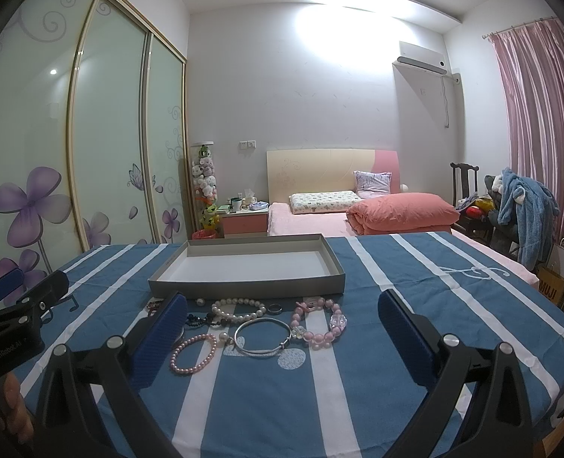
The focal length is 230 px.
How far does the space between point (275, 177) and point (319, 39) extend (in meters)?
1.763

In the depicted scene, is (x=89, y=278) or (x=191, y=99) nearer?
(x=89, y=278)

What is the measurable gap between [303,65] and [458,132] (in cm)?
224.1

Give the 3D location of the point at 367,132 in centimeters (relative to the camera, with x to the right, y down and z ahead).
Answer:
(94.7, -107.0, 228.4)

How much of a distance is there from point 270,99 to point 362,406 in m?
2.545

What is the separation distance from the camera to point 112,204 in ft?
3.731

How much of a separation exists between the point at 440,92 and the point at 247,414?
138.08 inches

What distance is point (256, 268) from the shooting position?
0.450 m

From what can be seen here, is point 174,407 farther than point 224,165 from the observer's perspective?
No

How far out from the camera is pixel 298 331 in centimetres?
26.6

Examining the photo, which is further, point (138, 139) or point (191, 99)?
point (191, 99)

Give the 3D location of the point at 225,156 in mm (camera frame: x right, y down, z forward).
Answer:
(-607, -774, 2327)

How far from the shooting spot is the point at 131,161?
1322mm

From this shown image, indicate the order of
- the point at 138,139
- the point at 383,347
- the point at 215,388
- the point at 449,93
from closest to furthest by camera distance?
the point at 215,388
the point at 383,347
the point at 138,139
the point at 449,93

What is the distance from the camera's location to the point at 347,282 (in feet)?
1.247

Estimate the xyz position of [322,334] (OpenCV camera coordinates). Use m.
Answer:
(0.050, 0.131, 0.261)

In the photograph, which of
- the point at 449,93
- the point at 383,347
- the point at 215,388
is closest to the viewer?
the point at 215,388

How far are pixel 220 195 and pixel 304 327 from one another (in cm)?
231.9

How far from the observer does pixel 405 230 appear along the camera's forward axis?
124.7 cm

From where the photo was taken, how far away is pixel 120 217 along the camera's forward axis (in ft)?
3.989

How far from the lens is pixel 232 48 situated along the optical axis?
1.970 metres

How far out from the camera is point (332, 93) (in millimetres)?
2159

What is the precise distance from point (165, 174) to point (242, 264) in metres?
1.749
